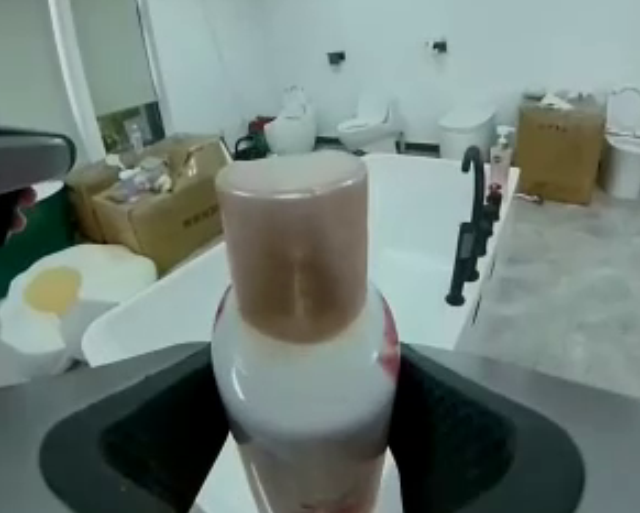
<question>Estimate how far from the lens point [100, 14] is. [metres]</question>
<answer>2.25m.</answer>
<question>Along the viewing direction, how far away is point [280, 75], in metres?</question>
<answer>3.78m.</answer>
<question>Tell me which of the tub at pixel [423, 212] and point [236, 5] is more distant from the lens.</question>
<answer>Point [236, 5].</answer>
<question>What is the direct line distance between point [280, 75] and the tub at pixel [423, 212], in metres?</question>
<answer>3.20m.</answer>
<question>How far off is point [168, 67] from whoever took this picture, in metres?</question>
<answer>2.91m.</answer>
